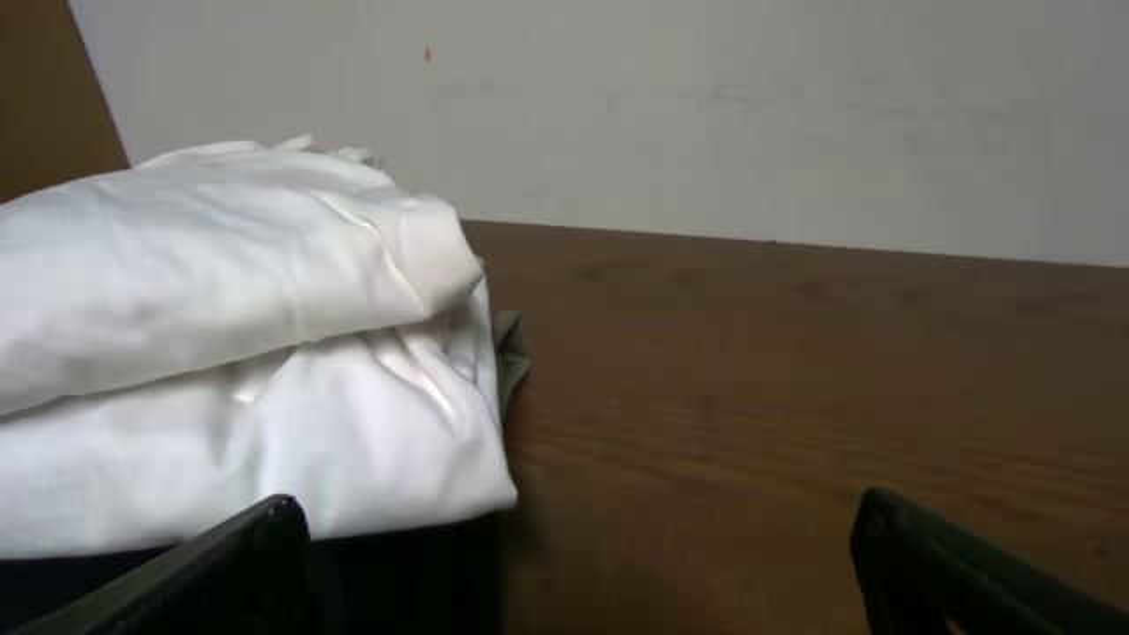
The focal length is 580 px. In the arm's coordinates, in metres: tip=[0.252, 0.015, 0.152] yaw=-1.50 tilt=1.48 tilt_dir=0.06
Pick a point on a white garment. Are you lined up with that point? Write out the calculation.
White garment: at (230, 388)
Going straight down, the gripper lands: below the image
Offset right in the image: about -0.107 m
Offset up in the image: about 0.083 m
Image right, in the arm's axes = (cos(yaw), sin(yaw)) = (cos(-1.50), sin(-1.50)) = (0.071, -0.997)
Image up, in the arm's axes = (-sin(yaw), cos(yaw)) = (0.997, 0.071)
Move = offset right * image right + offset up * image up = -0.107 * (0.071, -0.997) + 0.083 * (0.997, 0.071) = (0.075, 0.113) m
New position = tip + move = (0.252, 0.015) + (0.075, 0.113) = (0.327, 0.128) m
Length of the move = sqrt(0.075^2 + 0.113^2) = 0.136 m
Lined up (within 0.02 m)? 0.136 >= 0.02, so no
